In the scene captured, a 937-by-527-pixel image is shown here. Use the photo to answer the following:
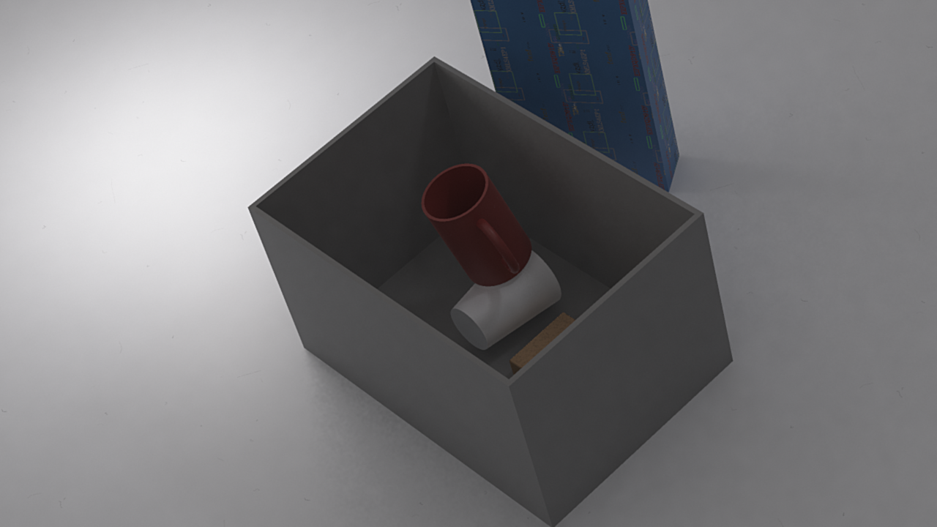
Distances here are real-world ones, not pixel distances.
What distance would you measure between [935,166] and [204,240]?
2.649ft

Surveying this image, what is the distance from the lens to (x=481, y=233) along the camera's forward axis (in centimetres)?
237.2

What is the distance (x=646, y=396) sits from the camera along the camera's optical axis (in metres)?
2.318

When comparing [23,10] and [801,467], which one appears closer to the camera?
[801,467]

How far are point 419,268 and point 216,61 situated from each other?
46.5 cm

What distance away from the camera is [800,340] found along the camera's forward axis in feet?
7.873

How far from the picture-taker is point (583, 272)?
2.518m

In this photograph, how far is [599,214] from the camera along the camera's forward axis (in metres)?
2.401

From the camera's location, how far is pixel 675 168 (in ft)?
8.508

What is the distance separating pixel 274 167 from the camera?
107.48 inches

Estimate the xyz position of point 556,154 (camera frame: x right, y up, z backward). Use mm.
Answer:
(88, 109, -2384)

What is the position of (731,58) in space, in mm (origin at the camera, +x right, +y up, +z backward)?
(297, 232, -2693)

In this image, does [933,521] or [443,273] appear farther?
[443,273]

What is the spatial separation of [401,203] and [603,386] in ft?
1.251

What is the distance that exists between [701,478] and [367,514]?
333 mm

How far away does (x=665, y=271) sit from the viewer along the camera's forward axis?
2.241 m

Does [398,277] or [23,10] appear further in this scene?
[23,10]
